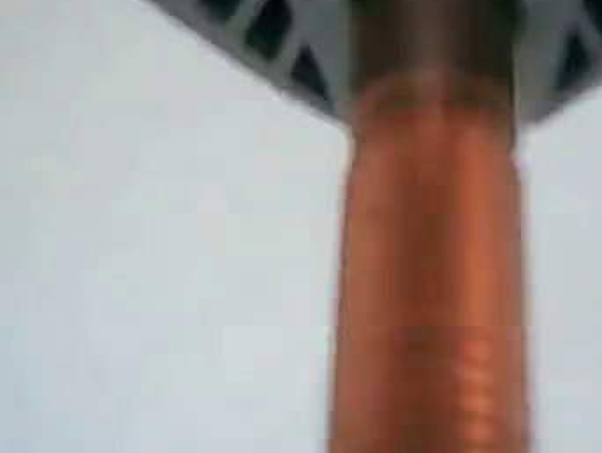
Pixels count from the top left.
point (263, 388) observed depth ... 20.7 cm.
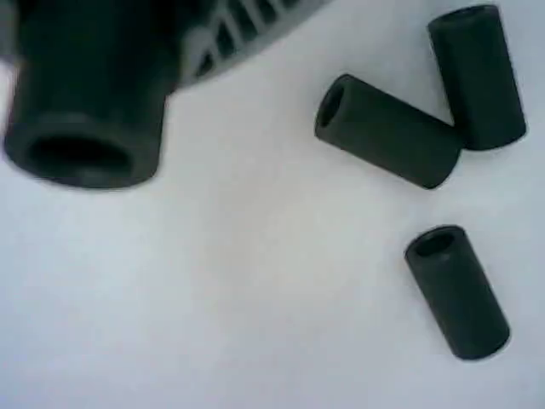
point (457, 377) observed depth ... 19.6 cm.
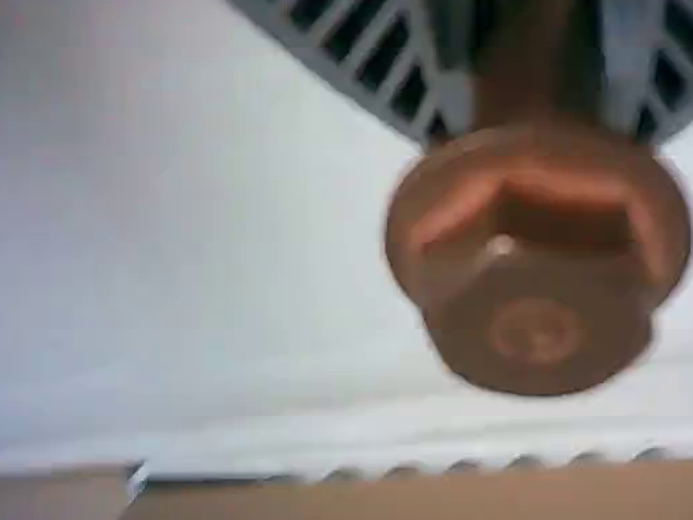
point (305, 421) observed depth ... 26.6 cm.
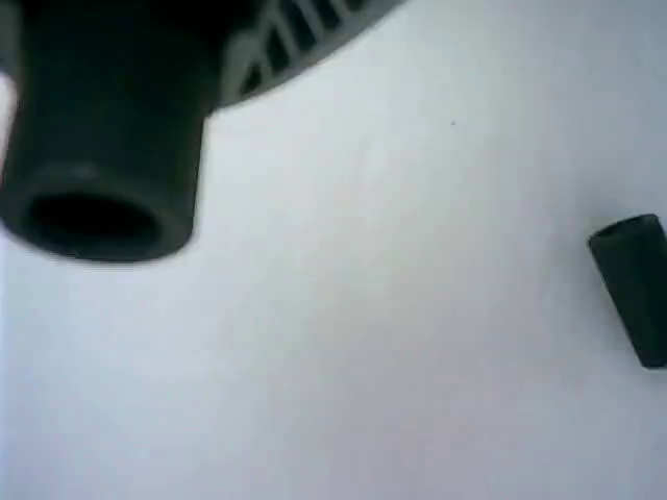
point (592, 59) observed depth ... 26.8 cm.
